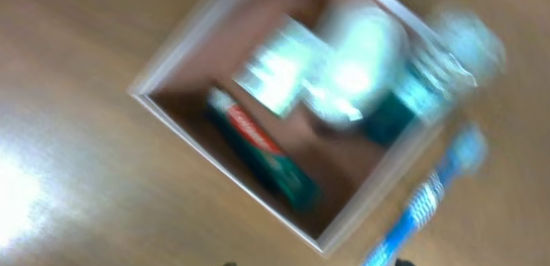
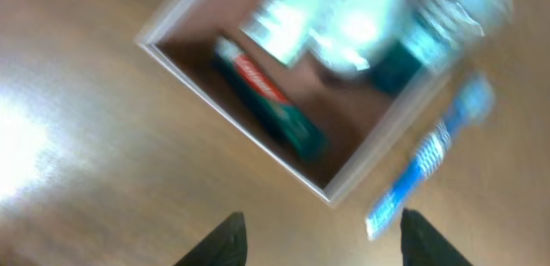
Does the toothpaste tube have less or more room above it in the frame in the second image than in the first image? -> less
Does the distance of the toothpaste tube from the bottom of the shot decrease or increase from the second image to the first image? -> decrease
